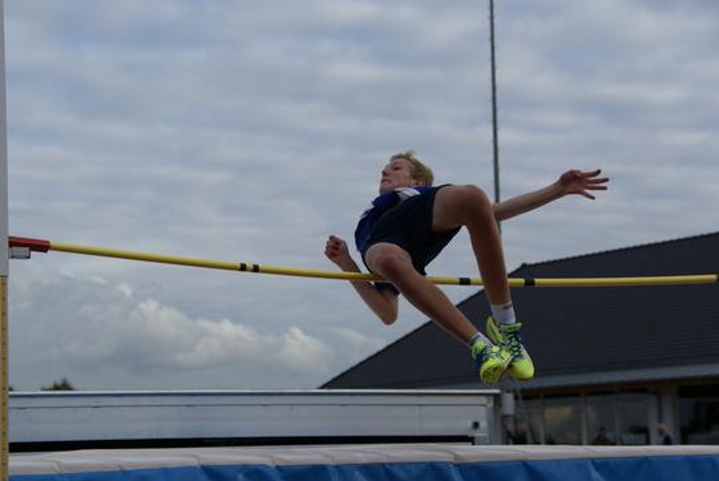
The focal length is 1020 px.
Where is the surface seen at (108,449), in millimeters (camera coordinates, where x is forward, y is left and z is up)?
(6024, 1500, -1250)

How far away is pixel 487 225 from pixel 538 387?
17931 mm

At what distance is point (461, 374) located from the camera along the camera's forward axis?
24.7 m

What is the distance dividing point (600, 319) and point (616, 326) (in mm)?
878

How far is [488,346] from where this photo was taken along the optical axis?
4.92 meters

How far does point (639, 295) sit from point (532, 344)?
111 inches

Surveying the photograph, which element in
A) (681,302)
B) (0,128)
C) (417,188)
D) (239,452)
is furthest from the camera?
(681,302)

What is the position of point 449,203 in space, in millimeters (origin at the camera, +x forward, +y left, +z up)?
(5162, -458, 185)

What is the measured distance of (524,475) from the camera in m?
4.55

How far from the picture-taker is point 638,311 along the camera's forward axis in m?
23.8

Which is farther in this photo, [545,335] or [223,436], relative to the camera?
[545,335]

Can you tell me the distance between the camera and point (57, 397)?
602 cm

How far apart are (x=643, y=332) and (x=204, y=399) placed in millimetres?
17862

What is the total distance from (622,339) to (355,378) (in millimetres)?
8281

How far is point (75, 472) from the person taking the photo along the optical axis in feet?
12.1

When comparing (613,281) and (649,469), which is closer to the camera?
(649,469)

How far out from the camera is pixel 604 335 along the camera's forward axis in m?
23.5

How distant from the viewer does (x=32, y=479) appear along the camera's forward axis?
3.60 m

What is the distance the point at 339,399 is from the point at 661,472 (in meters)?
2.47

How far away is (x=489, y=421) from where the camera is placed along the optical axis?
7.34 meters

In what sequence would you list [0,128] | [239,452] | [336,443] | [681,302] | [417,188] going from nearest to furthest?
[0,128] → [239,452] → [417,188] → [336,443] → [681,302]

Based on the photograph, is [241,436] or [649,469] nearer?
[649,469]

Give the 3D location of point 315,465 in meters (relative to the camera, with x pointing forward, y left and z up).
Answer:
(4.13, 0.18, -0.92)
